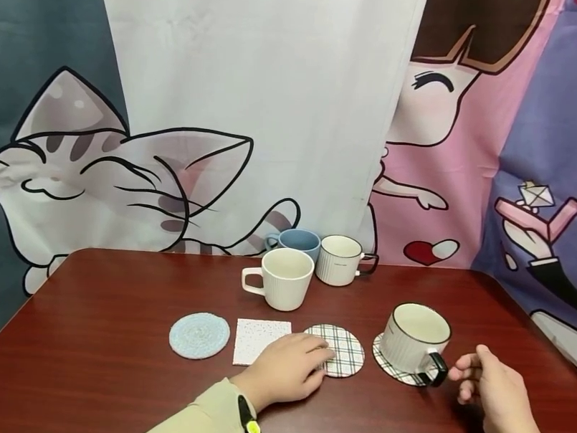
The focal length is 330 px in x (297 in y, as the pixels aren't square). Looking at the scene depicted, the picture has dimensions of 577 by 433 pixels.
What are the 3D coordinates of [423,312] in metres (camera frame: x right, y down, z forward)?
(0.210, 0.167, 0.566)

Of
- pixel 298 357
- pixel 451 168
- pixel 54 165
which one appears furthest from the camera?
pixel 451 168

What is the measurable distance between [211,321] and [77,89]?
51.8cm

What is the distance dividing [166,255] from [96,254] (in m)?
0.175

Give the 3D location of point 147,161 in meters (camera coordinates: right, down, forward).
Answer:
(-0.286, -0.125, 0.645)

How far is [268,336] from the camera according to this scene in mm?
602

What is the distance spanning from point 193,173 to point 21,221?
35.7 cm

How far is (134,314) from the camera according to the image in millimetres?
631

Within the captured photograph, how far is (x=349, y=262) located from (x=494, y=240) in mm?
313

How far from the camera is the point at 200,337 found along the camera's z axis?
580mm

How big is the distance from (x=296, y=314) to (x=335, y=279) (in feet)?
0.411

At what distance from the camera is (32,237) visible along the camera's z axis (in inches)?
24.59

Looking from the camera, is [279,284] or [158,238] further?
[158,238]

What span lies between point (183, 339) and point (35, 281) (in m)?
0.356

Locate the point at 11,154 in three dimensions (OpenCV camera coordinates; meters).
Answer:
(-0.521, -0.130, 0.562)

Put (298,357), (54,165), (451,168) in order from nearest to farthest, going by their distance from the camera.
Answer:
(298,357) → (54,165) → (451,168)

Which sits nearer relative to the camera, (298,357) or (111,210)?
(298,357)

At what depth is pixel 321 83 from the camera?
59.7 centimetres

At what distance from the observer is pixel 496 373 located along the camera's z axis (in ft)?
1.568

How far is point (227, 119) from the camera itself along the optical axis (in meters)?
0.618

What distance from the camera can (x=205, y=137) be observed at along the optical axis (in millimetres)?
634

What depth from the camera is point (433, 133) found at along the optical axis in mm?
667

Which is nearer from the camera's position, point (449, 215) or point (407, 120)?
point (407, 120)
